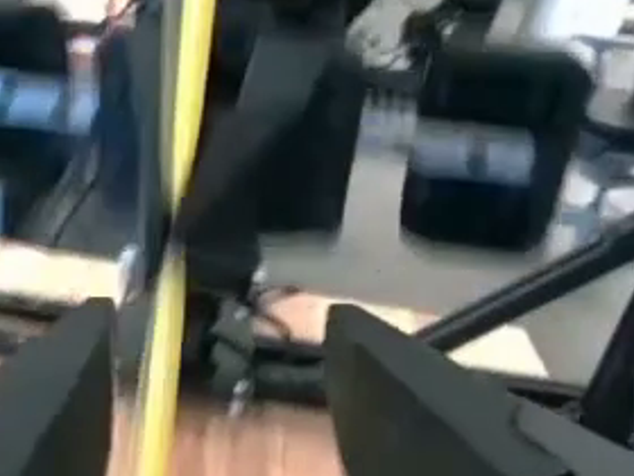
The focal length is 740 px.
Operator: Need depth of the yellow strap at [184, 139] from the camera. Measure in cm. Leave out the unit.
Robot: 17.4
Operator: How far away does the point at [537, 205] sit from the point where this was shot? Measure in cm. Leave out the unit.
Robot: 20.9
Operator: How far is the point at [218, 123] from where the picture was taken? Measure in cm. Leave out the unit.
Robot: 18.7
